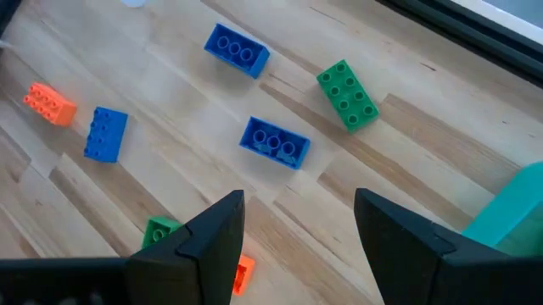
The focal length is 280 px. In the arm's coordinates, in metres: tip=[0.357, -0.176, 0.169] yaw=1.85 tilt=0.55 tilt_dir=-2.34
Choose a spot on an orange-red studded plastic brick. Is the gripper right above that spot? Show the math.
Orange-red studded plastic brick: at (55, 108)
Spot straight below the gripper: (339, 190)
Gap right in the image ≈ -0.355 m
Gap up in the image ≈ 0.102 m
Image right, in the arm's axes = (cos(yaw), sin(yaw)) = (cos(1.85), sin(1.85)) = (-0.276, 0.961)
Image up, in the arm's axes = (-sin(yaw), cos(yaw)) = (-0.961, -0.276)
Move = gap right × image right + gap up × image up = -0.355 × (-0.276, 0.961) + 0.102 × (-0.961, -0.276) = (0.000, -0.369) m
New position = tip + move = (0.357, -0.176) + (0.000, -0.369) = (0.357, -0.545) m
Length of the move = √(0.000² + (-0.369)²) = 0.369 m
Lined up (within 0.02 m)? 0.369 ≥ 0.02, so no
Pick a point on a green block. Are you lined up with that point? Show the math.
Green block: at (355, 107)
Spot straight below the gripper: (339, 190)
Gap right in the image ≈ 0.018 m
Gap up in the image ≈ 0.079 m
Image right, in the arm's axes = (cos(yaw), sin(yaw)) = (cos(1.85), sin(1.85)) = (-0.276, 0.961)
Image up, in the arm's axes = (-sin(yaw), cos(yaw)) = (-0.961, -0.276)
Move = gap right × image right + gap up × image up = 0.018 × (-0.276, 0.961) + 0.079 × (-0.961, -0.276) = (-0.081, -0.005) m
New position = tip + move = (0.357, -0.176) + (-0.081, -0.005) = (0.276, -0.181) m
Length of the move = √((-0.081)² + (-0.005)²) = 0.081 m
Lined up (within 0.02 m)? 0.081 ≥ 0.02, so no
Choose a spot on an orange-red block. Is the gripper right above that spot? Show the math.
Orange-red block: at (246, 266)
Spot straight below the gripper: (339, 190)
Gap right in the image ≈ -0.091 m
Gap up in the image ≈ -0.076 m
Image right, in the arm's axes = (cos(yaw), sin(yaw)) = (cos(1.85), sin(1.85)) = (-0.276, 0.961)
Image up, in the arm's axes = (-sin(yaw), cos(yaw)) = (-0.961, -0.276)
Move = gap right × image right + gap up × image up = -0.091 × (-0.276, 0.961) + (-0.076) × (-0.961, -0.276) = (0.098, -0.066) m
New position = tip + move = (0.357, -0.176) + (0.098, -0.066) = (0.455, -0.242) m
Length of the move = √(0.098² + (-0.066)²) = 0.118 m
Lined up (within 0.02 m)? 0.118 ≥ 0.02, so no
